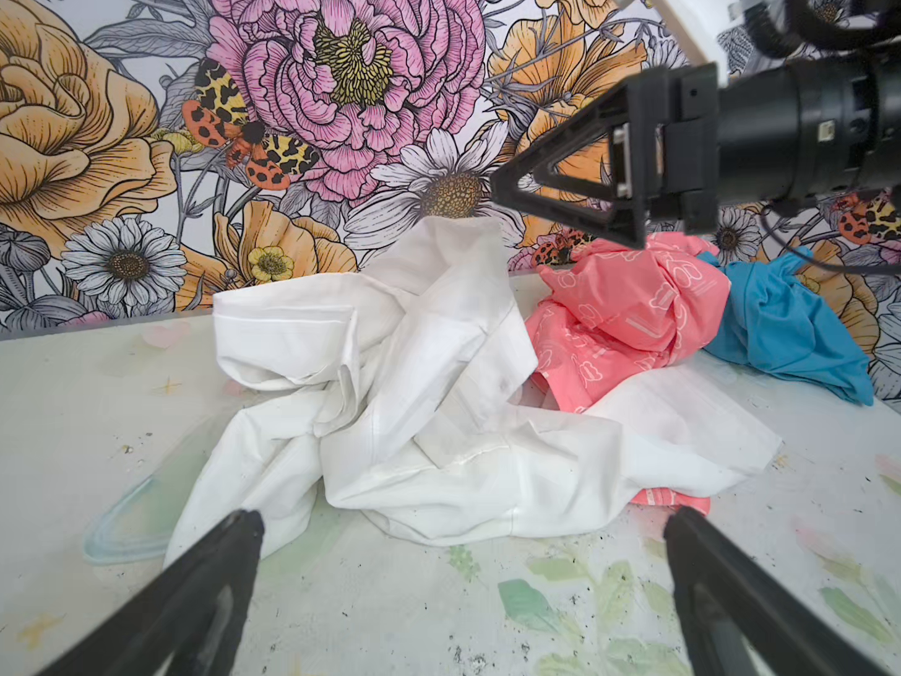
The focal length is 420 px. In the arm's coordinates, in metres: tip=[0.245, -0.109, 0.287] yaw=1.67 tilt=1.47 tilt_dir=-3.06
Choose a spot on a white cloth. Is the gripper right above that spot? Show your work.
White cloth: at (398, 353)
Spot straight below the gripper: below the picture
Offset right in the picture ≈ -0.035 m
Offset up in the picture ≈ 0.205 m
Picture right, in the arm's axes = (cos(yaw), sin(yaw)) = (cos(1.67), sin(1.67)) = (-0.099, 0.995)
Picture up, in the arm's axes = (-sin(yaw), cos(yaw)) = (-0.995, -0.099)
Move = offset right · picture right + offset up · picture up = -0.035 · (-0.099, 0.995) + 0.205 · (-0.995, -0.099) = (-0.201, -0.055) m
Target = tip + move = (0.245, -0.109) + (-0.201, -0.055) = (0.044, -0.164) m
Distance to move = √((-0.201)² + (-0.055)²) = 0.208 m
Lined up (within 0.02 m)? 0.208 ≥ 0.02, so no
